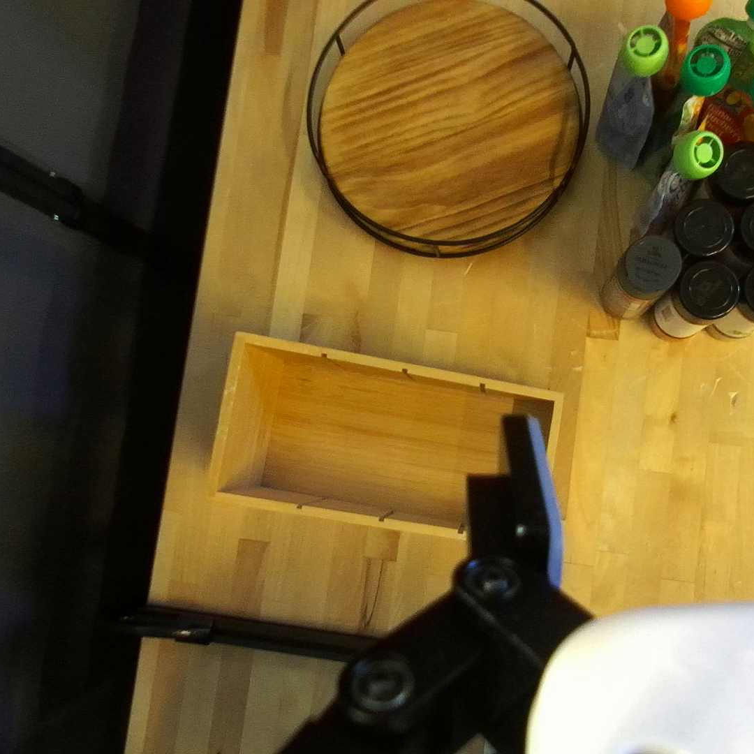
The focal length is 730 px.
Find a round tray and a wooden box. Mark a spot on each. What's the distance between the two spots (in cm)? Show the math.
Round tray: at (447, 103), depth ≈ 64.2 cm
Wooden box: at (358, 433), depth ≈ 63.9 cm
Gap in the image plane ≈ 29.9 cm
Depth gap = 64.2 - 63.9 = 0.3 cm
Straight-line distance = √(gap in the image plane² + depth gap²) = √(29.9² + 0.3²) = 29.9 cm
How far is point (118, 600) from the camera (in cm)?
85.2
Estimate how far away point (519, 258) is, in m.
0.651
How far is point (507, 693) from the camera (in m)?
0.107
